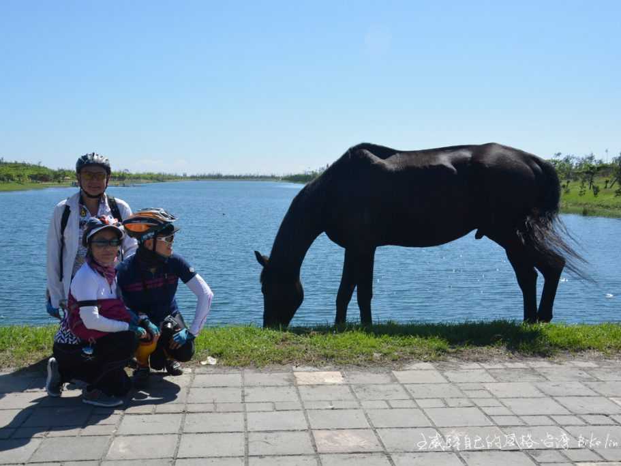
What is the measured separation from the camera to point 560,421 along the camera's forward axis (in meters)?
3.80

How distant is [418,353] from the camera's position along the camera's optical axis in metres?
5.22

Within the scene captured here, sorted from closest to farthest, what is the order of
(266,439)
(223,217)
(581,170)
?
(266,439)
(223,217)
(581,170)

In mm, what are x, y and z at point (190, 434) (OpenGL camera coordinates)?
(-756, -1268, -3551)

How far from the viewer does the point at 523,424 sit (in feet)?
12.3

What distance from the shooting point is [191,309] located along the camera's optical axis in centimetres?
1139

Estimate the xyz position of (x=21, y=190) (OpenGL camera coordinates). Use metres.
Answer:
(-40.19, 5.87, -78.09)

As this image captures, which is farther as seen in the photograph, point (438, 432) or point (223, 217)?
point (223, 217)

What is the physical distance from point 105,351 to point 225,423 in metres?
1.06

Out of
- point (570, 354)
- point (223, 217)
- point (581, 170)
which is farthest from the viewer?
point (581, 170)

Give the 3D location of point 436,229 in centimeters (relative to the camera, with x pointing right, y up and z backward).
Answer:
(153, 4, -687)

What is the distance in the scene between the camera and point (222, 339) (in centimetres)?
549

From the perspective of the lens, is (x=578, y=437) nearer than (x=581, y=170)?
Yes

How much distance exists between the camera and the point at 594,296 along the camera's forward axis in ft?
44.1

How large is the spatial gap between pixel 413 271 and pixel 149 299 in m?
13.0

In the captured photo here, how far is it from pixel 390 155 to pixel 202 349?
3.35m

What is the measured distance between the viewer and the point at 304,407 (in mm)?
3986

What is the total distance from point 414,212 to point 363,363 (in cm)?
237

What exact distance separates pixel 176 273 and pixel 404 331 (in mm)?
2587

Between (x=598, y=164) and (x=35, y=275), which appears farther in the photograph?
(x=598, y=164)

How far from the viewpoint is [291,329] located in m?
6.17

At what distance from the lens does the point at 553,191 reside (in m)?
6.71

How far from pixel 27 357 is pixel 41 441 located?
5.71 feet
